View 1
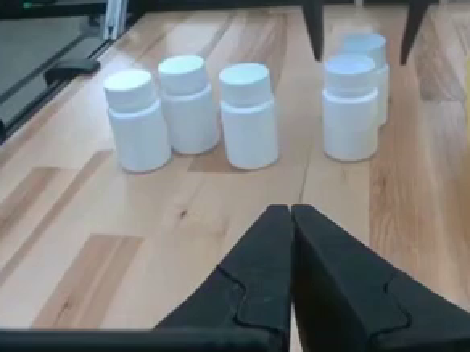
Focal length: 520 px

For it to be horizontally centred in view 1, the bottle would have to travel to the right.
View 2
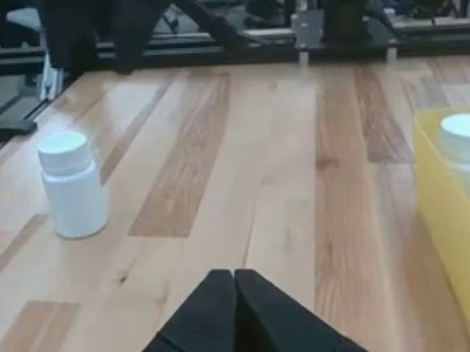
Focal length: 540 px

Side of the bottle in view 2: left.
